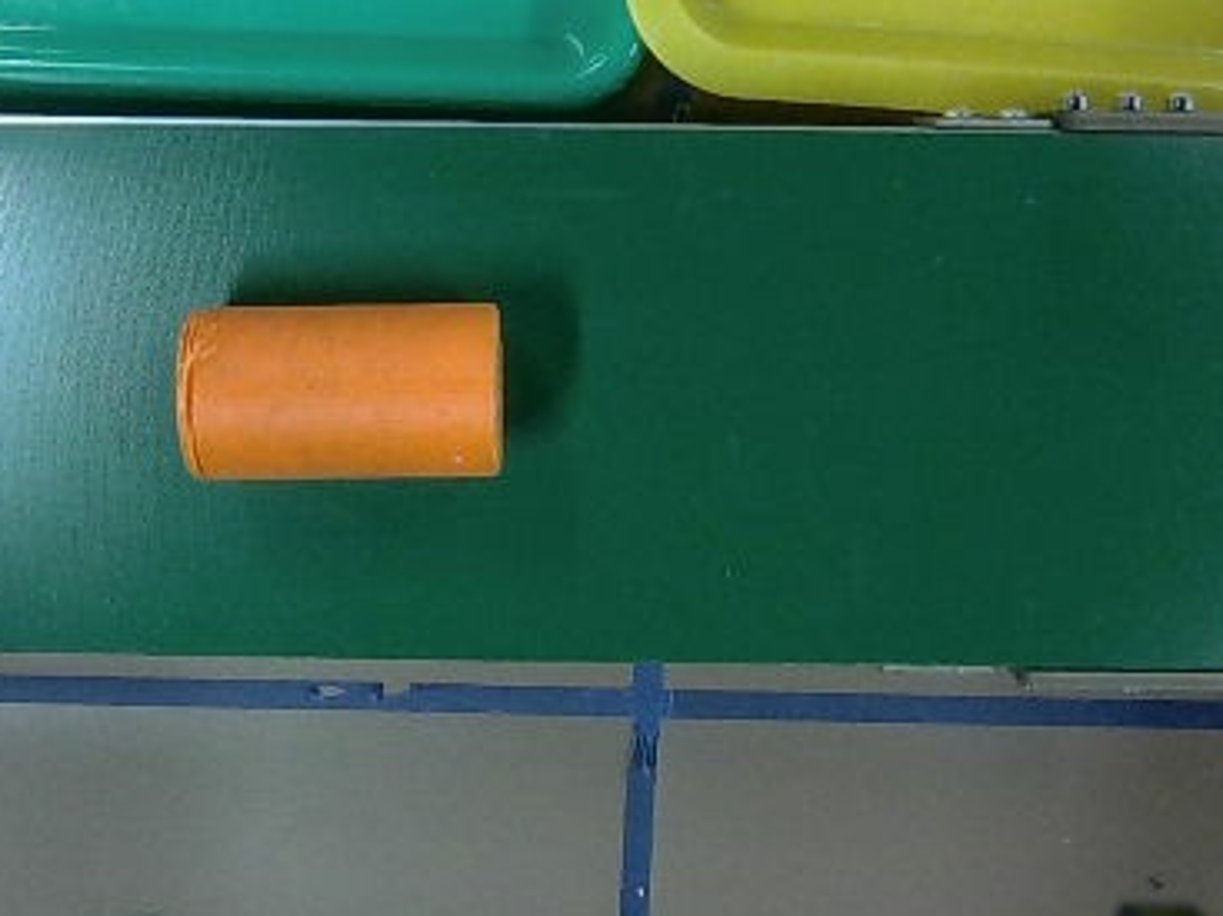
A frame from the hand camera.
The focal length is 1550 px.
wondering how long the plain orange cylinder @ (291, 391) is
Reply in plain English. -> I make the plain orange cylinder @ (291, 391) about 0.081 m.
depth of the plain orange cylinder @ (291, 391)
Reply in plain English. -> Approximately 0.385 m.
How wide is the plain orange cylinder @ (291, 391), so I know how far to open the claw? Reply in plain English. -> Something like 0.043 m.
